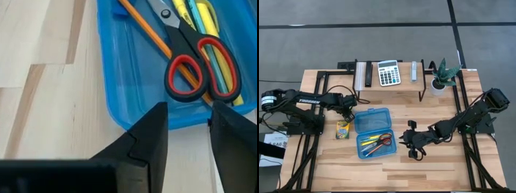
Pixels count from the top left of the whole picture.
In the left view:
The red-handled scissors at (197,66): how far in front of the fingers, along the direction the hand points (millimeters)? Roughly 114 mm ahead of the tips.
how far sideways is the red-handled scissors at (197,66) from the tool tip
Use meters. Maybe 0.020 m to the right.
